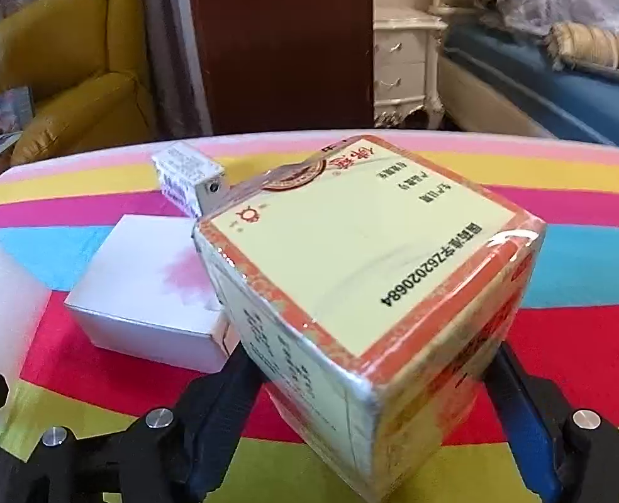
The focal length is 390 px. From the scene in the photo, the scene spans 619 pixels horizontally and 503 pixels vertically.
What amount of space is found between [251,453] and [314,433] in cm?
4.9

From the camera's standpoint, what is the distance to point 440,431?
0.103 m

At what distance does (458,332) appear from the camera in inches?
2.40

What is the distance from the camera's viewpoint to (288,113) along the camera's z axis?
59.2 centimetres

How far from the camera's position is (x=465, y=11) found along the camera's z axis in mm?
1353

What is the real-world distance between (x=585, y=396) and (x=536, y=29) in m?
1.370

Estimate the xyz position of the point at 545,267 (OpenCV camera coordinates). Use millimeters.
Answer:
(125, 9, 180)

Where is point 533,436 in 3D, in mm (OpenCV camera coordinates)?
(48, 42, 69)

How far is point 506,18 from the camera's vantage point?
1091 millimetres

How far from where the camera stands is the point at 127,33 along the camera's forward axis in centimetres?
113.8

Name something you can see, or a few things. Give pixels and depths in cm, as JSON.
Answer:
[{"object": "yellow-and-orange medicine box", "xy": [364, 294], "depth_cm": 6.5}]

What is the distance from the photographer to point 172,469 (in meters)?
0.069

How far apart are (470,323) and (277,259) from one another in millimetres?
37

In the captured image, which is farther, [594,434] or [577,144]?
[577,144]

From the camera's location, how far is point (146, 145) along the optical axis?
0.363 metres

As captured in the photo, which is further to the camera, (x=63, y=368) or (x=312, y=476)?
(x=63, y=368)

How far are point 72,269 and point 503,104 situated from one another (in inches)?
51.18

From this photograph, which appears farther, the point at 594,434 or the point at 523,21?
the point at 523,21
